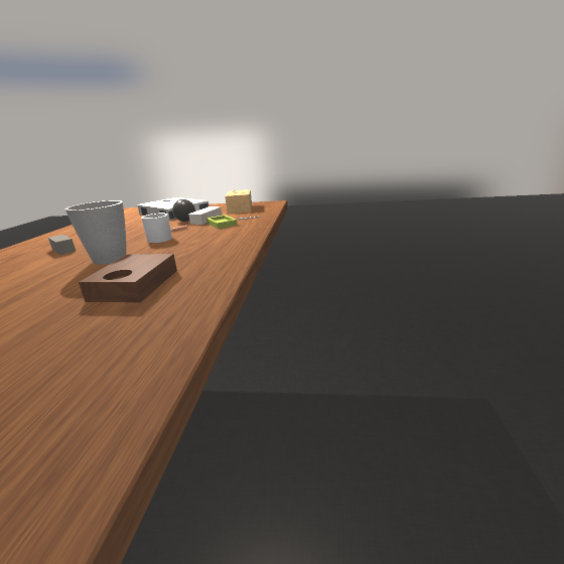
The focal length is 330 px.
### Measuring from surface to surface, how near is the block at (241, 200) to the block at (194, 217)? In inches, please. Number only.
1.4

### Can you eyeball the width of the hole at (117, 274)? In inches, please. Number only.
1.4

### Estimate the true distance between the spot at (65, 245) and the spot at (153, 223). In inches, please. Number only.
6.7

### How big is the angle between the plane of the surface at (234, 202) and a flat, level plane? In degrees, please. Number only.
90

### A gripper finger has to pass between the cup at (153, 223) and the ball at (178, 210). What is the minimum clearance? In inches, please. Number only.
4.3

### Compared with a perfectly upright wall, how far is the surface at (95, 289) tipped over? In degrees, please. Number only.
0

